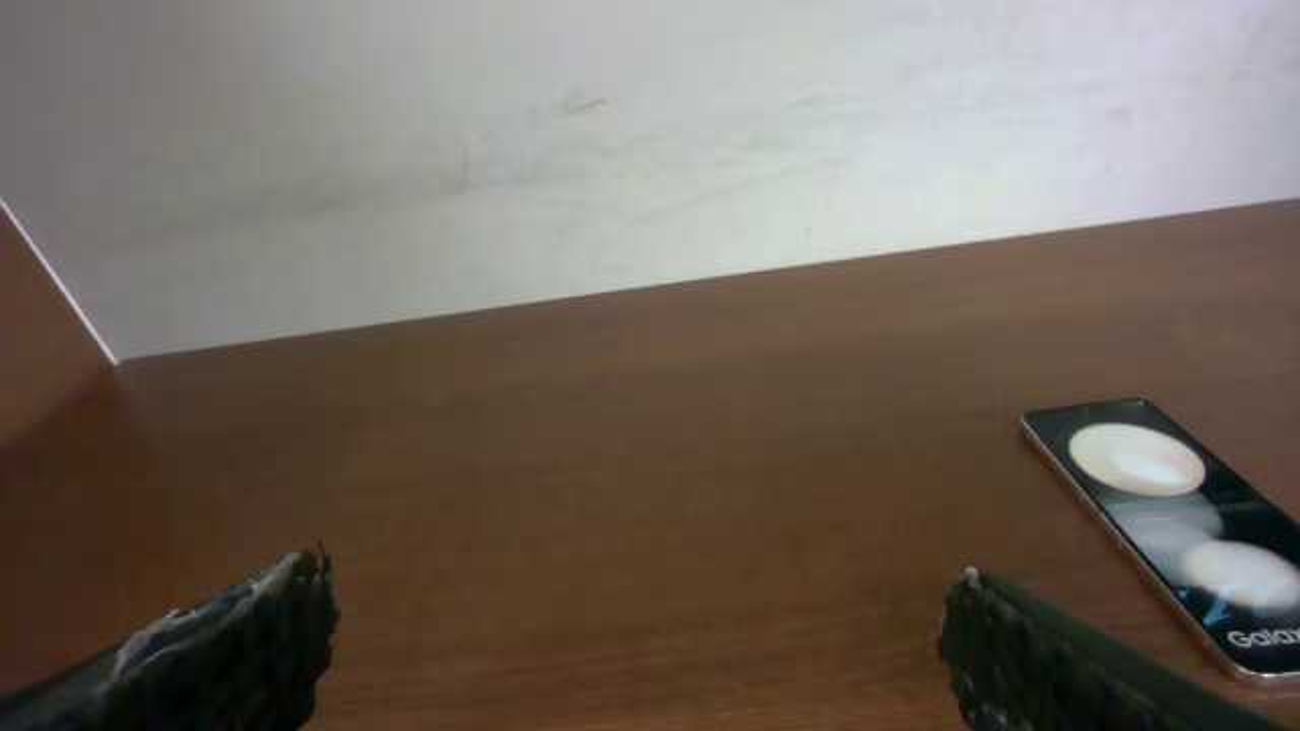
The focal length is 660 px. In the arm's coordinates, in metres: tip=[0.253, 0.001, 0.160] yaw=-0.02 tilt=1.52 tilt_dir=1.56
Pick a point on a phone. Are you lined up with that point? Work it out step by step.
Phone: at (1211, 539)
Where the gripper would land if lowered vertically: below the image
Error right in the image ≈ 0.220 m
Error up in the image ≈ 0.145 m
Image right, in the arm's axes = (cos(yaw), sin(yaw)) = (cos(-0.02), sin(-0.02)) = (1.000, -0.020)
Image up, in the arm's axes = (-sin(yaw), cos(yaw)) = (0.020, 1.000)
Move = error right × image right + error up × image up = 0.220 × (1.000, -0.020) + 0.145 × (0.020, 1.000) = (0.223, 0.141) m
New position = tip + move = (0.253, 0.001) + (0.223, 0.141) = (0.476, 0.142) m
Distance to move = √(0.223² + 0.141²) = 0.264 m
Lined up (within 0.02 m)? 0.264 ≥ 0.02, so no
